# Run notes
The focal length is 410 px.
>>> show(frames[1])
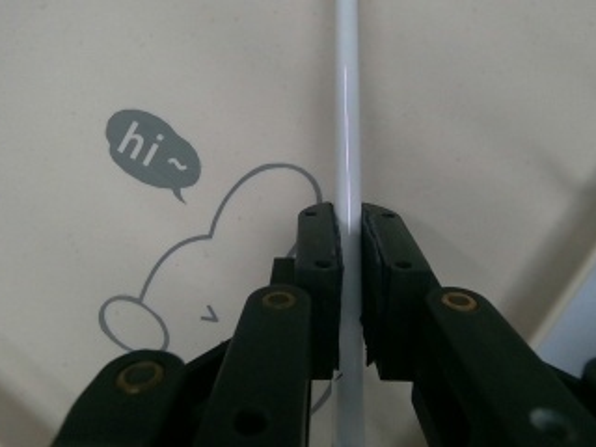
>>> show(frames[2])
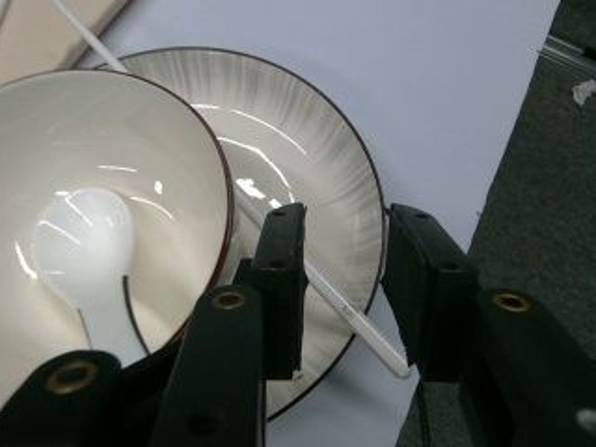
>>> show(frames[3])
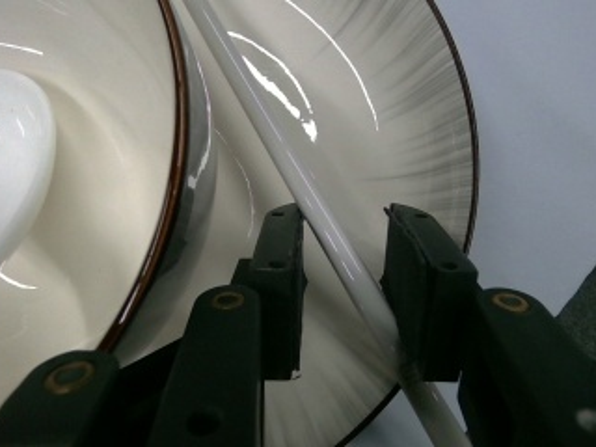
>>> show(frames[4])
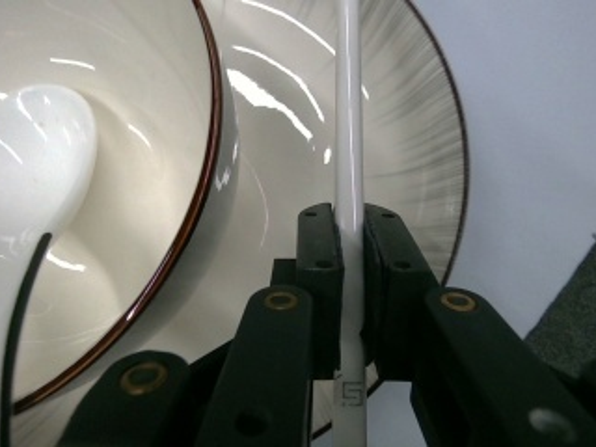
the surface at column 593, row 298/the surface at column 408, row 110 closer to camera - The surface at column 408, row 110.
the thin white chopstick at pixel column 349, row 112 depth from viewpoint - 10.2 cm.
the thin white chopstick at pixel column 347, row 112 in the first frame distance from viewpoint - 11.2 cm.
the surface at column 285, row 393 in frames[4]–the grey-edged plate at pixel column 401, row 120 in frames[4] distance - 10.5 cm.
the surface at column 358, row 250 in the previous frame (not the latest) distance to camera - 10.8 cm.
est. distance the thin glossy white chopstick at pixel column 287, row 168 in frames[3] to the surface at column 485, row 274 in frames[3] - 8.1 cm.
